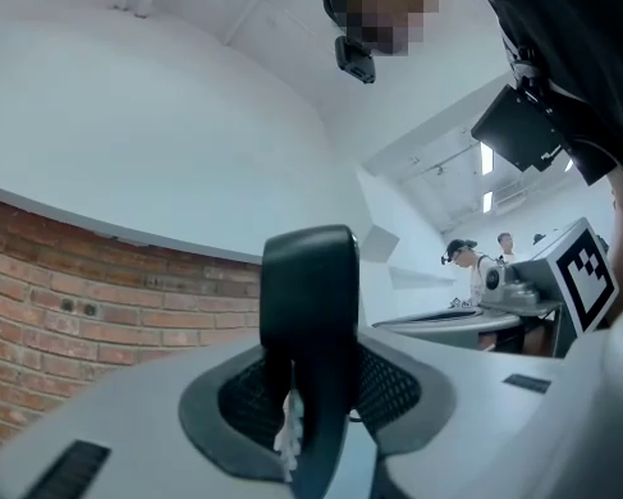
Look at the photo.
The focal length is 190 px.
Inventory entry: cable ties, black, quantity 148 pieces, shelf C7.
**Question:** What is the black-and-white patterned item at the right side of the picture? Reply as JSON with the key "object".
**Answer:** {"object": "square fiducial marker"}

**Question:** Could you check if the spot at pixel (319, 190) is closer to the camera than 500 mm?
**Answer:** no

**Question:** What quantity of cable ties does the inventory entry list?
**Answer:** The entry lists 148 pieces.

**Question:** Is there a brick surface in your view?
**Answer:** Yes, there is.

**Question:** What's the distance between the spot at pixel (321, 127) and the spot at pixel (192, 192)?
**Answer:** 1475 mm

**Question:** Based on this photo, what's the distance between the spot at pixel (140, 266) and the handset at (307, 289)?
**Answer:** 696 mm

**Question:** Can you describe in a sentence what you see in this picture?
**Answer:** A smooth black object stands upright between grey-edged gripper fingers, with a brick wall on the left, white walls above, and people in the background on the right.

